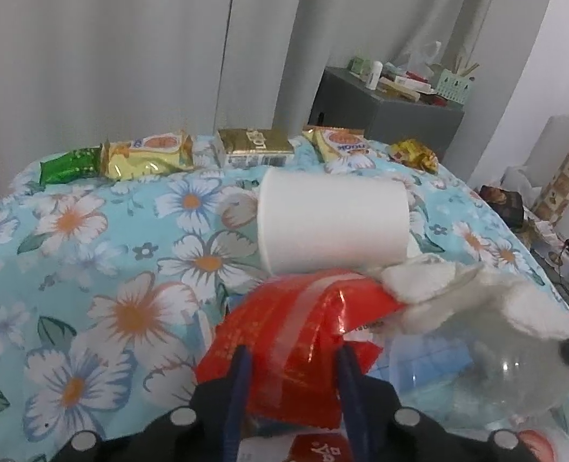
the spot at pixel (202,206) depth ... 0.239 m.
the spot at pixel (67,114) range from camera ... 0.651 m.
extra depth of the spot at pixel (48,272) over the spot at pixel (122,459) ... 0.110 m.
